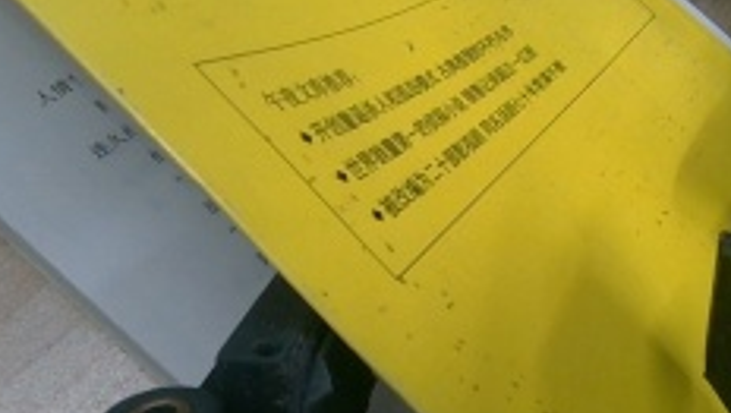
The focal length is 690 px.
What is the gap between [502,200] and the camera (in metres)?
0.11

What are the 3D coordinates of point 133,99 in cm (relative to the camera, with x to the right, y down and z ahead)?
(-2.7, -1.3, 8.8)

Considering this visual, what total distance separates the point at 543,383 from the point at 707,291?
0.05m

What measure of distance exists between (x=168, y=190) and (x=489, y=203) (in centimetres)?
6.7

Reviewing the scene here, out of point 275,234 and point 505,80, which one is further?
point 505,80

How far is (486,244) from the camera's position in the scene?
9.8 cm

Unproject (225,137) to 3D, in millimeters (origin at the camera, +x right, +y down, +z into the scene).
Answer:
(-17, -9, 91)

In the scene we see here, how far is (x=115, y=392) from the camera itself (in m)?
0.12

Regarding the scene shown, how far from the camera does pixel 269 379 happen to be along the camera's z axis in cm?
7.2

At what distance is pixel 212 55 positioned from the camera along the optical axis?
0.10 meters

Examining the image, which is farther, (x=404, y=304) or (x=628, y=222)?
(x=628, y=222)

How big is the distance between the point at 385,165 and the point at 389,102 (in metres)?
0.01

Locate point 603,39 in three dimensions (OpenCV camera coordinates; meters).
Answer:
(0.056, -0.040, 0.158)

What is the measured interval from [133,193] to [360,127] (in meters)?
0.06

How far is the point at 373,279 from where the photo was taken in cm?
8.8

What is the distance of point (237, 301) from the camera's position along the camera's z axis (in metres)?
0.13

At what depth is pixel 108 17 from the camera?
0.09 metres

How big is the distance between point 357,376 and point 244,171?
0.098 feet

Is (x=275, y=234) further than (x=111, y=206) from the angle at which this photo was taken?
No

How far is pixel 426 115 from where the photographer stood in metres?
0.11
